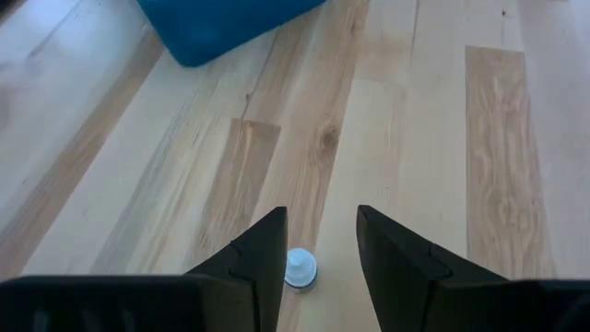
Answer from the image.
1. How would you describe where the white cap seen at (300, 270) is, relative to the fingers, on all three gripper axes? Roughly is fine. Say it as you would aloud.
left: nine millimetres, then down: forty-five millimetres, then forward: twenty-eight millimetres
